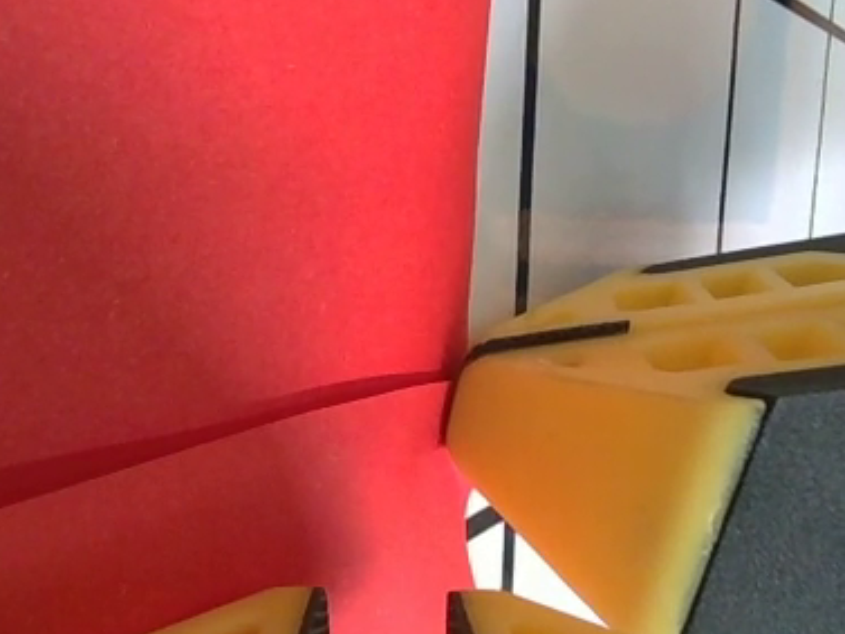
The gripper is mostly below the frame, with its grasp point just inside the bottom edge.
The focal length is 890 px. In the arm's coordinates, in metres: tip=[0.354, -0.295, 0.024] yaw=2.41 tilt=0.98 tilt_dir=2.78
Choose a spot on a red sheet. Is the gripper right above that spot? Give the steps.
Red sheet: at (88, 99)
Spot straight below the gripper: (290, 592)
Gap right in the image ≈ -0.024 m
Gap up in the image ≈ 0.054 m
Image right, in the arm's axes = (cos(yaw), sin(yaw)) = (cos(2.41), sin(2.41)) = (-0.744, 0.668)
Image up, in the arm's axes = (-sin(yaw), cos(yaw)) = (-0.668, -0.744)
Move = gap right × image right + gap up × image up = -0.024 × (-0.744, 0.668) + 0.054 × (-0.668, -0.744) = (-0.018, -0.056) m
New position = tip + move = (0.354, -0.295) + (-0.018, -0.056) = (0.336, -0.351) m
Length of the move = √((-0.018)² + (-0.056)²) = 0.059 m
Lined up (within 0.02 m)? 0.059 ≥ 0.02, so no
